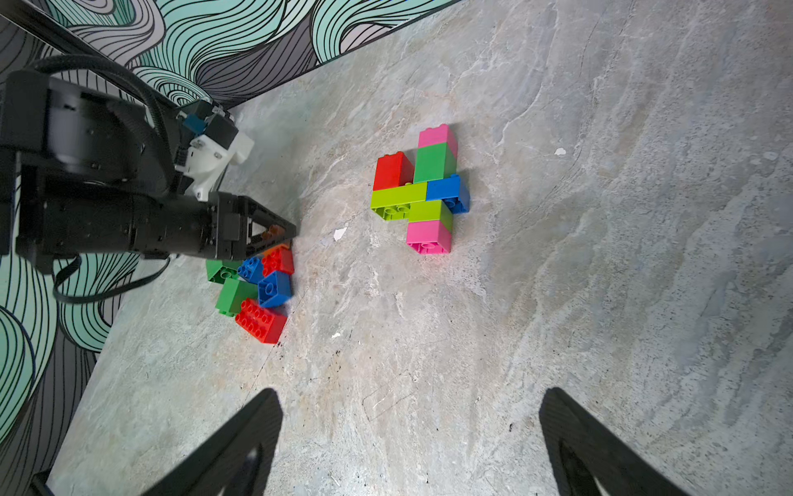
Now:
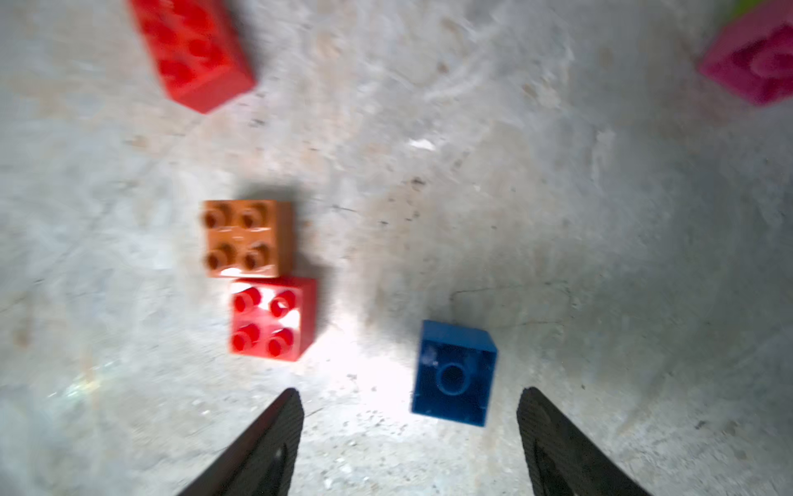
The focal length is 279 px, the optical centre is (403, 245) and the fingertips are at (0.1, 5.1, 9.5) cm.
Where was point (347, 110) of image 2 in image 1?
[309, 336]
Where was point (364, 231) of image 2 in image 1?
[322, 386]
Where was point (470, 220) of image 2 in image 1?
[360, 359]
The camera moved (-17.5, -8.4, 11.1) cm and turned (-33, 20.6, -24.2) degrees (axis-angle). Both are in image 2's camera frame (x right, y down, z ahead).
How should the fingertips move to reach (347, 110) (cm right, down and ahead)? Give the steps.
Same point in image 1: (309, 336)
Lens distortion: small
Without the rotation = (309, 336) rotated by (33, -20.6, 24.2) degrees = (170, 89)
Parallax in x = 170 − 347 = -177 px
Pixels from centre = 170 − 403 = -233 px
Depth = (focal length × move right − pixels from centre × move ahead) / parallax = (279 × (-17.5) − (-233) × 11.1) / (-177) = (-4882.5 − (-2586.3)) / (-177) = -2296.2 / (-177) = 13.0 cm
Right of the camera ≈ -2.6 cm
Down from the camera ≈ -5.8 cm
Offset = (right, down, depth) − fingertips = (-2.6, -5.8, 13.0) − (0.1, 5.1, 9.5) = (-2.7, -10.9, 3.5) cm
Would the fingertips close on that exact spot? no
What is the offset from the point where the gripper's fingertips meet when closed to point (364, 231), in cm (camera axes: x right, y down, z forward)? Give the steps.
Same point in image 1: (322, 386)
Lens distortion: small
Without the rotation = (322, 386) rotated by (33, -20.6, 24.2) degrees = (182, 154)
Parallax in x = 182 − 364 = -182 px
Pixels from centre = 182 − 403 = -221 px
Depth = (focal length × move right − pixels from centre × move ahead) / parallax = (279 × (-17.5) − (-221) × 11.1) / (-182) = (-4882.5 − (-2453.1)) / (-182) = -2429.4 / (-182) = 13.3 cm
Right of the camera = (x − centre x) × depth / focal length = (364 − 403) × 13.3 / 279 = -1.9 cm
Down from the camera = (y − centre y) × depth / focal length = (231 − 245) × 13.3 / 279 = -0.7 cm
Offset = (right, down, depth) − fingertips = (-1.9, -0.7, 13.3) − (0.1, 5.1, 9.5) = (-2.0, -5.8, 3.8) cm
Would the fingertips close on that exact spot? no
